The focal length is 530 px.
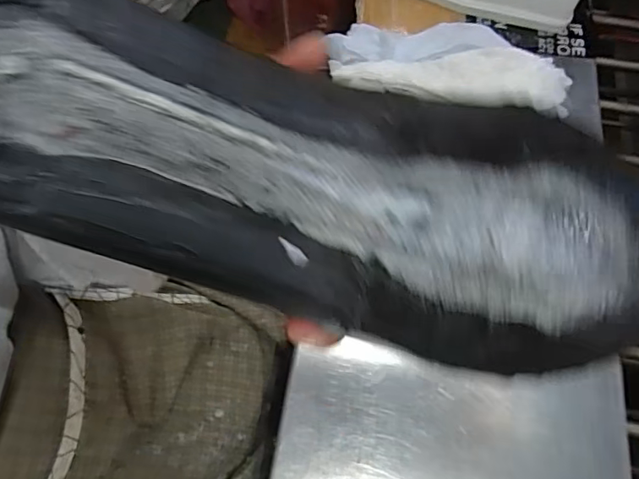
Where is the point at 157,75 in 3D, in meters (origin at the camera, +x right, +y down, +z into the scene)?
(-0.042, -0.043, 0.134)

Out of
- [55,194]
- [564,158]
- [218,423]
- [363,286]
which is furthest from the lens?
[218,423]

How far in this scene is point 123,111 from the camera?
0.423 ft

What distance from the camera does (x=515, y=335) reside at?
0.564ft

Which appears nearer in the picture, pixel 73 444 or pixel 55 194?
pixel 55 194

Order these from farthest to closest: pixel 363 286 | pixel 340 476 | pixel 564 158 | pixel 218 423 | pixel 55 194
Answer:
pixel 218 423 > pixel 340 476 > pixel 564 158 > pixel 363 286 > pixel 55 194

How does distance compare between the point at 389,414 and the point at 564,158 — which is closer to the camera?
the point at 564,158

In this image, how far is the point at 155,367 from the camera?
18.37 inches

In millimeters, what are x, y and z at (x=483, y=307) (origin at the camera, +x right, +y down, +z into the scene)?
(50, 21, 167)

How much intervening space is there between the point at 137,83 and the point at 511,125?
4.78 inches

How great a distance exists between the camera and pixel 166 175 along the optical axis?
0.13 m

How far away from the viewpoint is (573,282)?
0.607ft

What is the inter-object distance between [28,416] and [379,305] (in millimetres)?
326

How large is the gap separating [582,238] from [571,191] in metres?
0.02

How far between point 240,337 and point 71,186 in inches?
16.27

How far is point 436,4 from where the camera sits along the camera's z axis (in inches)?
21.93

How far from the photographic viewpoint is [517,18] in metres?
0.54

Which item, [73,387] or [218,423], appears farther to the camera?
[218,423]

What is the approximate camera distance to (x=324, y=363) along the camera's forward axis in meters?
0.39

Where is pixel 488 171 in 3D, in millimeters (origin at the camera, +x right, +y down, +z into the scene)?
(53, -22, 171)

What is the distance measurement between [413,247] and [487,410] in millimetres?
276

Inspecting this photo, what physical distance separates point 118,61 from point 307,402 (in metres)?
0.30

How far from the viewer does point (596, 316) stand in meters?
0.19
